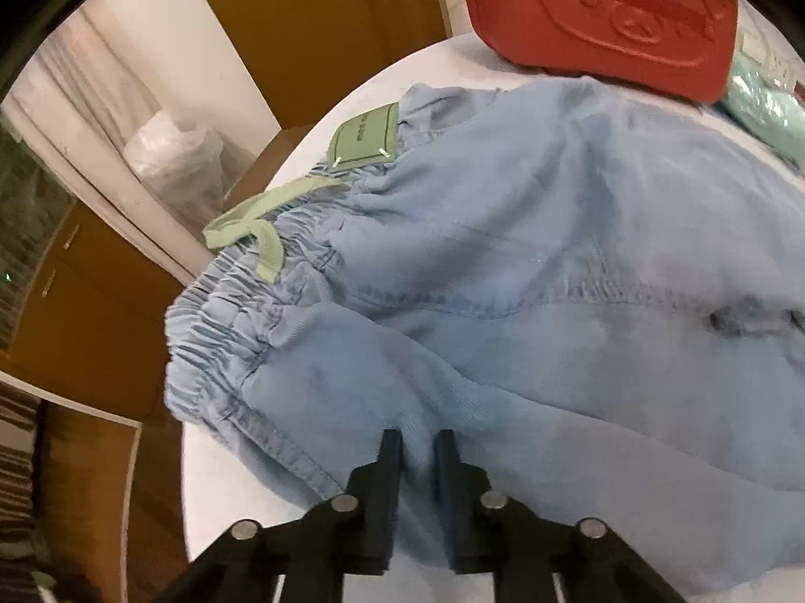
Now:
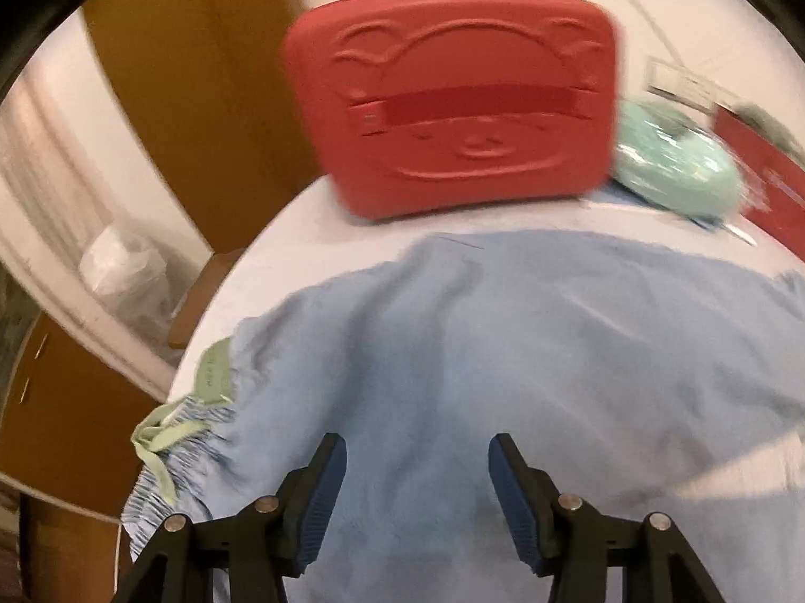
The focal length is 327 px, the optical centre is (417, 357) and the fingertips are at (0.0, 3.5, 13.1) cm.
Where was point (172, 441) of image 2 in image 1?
[290, 197]
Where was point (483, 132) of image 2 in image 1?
[636, 19]
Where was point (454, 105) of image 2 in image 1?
out of view
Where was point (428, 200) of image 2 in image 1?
[577, 61]
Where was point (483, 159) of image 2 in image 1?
[632, 41]
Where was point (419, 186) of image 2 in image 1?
[575, 44]
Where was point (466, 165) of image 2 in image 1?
[617, 41]
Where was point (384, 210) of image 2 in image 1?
[536, 56]
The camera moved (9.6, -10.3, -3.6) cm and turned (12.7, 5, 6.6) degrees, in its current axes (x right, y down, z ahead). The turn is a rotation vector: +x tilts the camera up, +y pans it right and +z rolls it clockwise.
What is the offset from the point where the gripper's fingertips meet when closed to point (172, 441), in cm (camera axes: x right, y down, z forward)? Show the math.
Same point in image 1: (290, 197)
Lens distortion: too large to triangulate
Depth by eye ≈ 20.0 cm
Right of the camera ≈ -19.6 cm
Down from the camera ≈ 6.7 cm
From the fingertips = (right, down, depth) - fingertips = (-19.6, 6.7, 20.0) - (0.0, 3.5, 13.1) = (-19.6, 3.2, 6.9) cm
If I closed now, would that point be between the fingertips? no
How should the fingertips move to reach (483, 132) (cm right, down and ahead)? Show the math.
Same point in image 1: (636, 19)
Lens distortion: too large to triangulate
Depth by eye ≈ 23.1 cm
Right of the camera ≈ 5.7 cm
Down from the camera ≈ -19.7 cm
From the fingertips = (right, down, depth) - fingertips = (5.7, -19.7, 23.1) - (0.0, 3.5, 13.1) = (5.7, -23.2, 10.0) cm
If I closed now, would that point be between the fingertips? no
